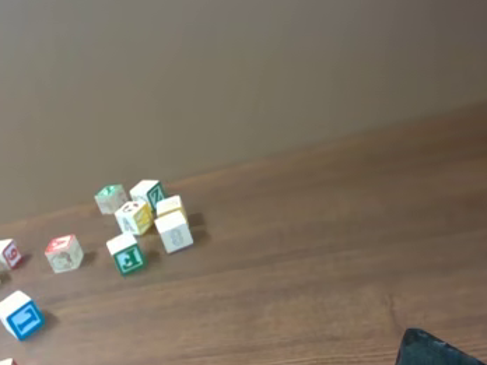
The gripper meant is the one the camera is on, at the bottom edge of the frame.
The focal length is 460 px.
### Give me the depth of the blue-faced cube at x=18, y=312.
About 428 mm

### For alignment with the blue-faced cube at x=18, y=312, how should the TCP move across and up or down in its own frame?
Left 152 mm, down 217 mm

